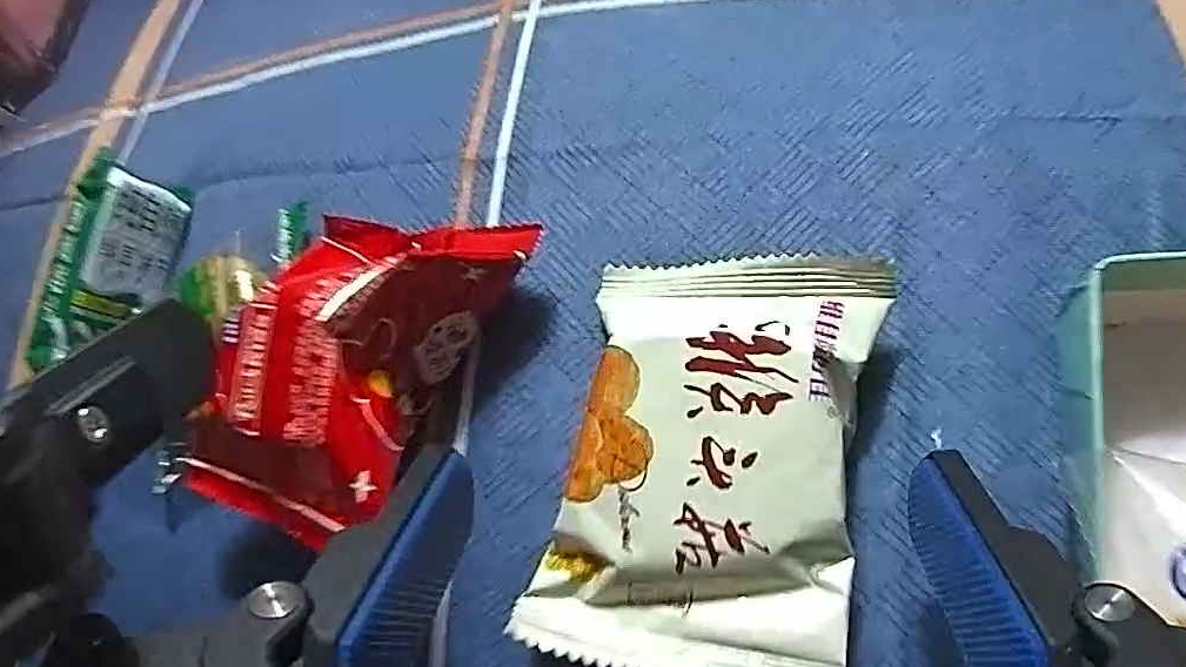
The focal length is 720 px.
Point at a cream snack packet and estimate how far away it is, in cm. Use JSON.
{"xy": [701, 554], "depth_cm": 12.6}
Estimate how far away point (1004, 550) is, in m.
0.085
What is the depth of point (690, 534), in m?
0.128
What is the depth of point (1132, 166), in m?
0.154
